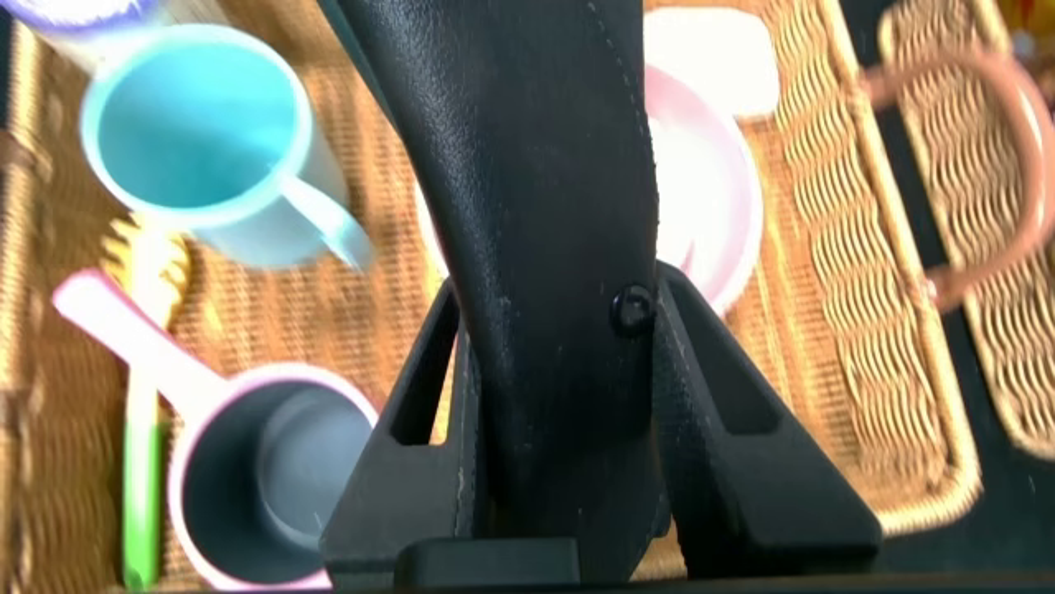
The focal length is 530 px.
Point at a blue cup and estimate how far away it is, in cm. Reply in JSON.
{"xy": [198, 141], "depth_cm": 24.8}
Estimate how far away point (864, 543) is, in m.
0.063
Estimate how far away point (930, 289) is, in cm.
24.6
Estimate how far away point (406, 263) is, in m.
0.293
